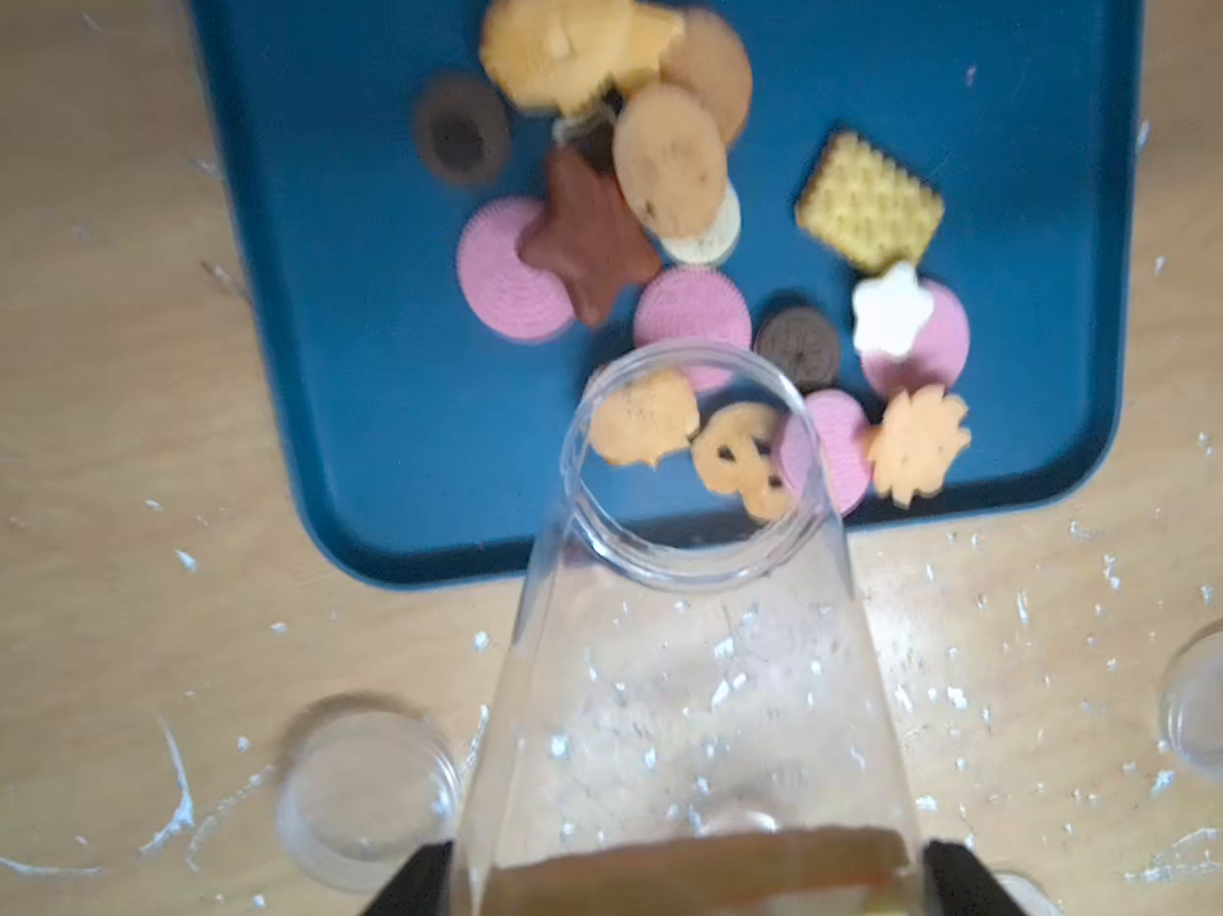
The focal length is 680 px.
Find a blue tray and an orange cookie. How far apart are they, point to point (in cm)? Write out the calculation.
Blue tray: at (934, 12), depth ≈ 23.3 cm
Orange cookie: at (671, 158), depth ≈ 21.6 cm
Offset across the image ≈ 10.5 cm
Depth offset = 23.3 - 21.6 = 1.7 cm
Distance = √(offset across the image² + depth offset²) = √(10.5² + 1.7²) = 10.6 cm
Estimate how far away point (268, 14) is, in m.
0.207
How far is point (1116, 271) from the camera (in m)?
0.259
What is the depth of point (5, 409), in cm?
22.5
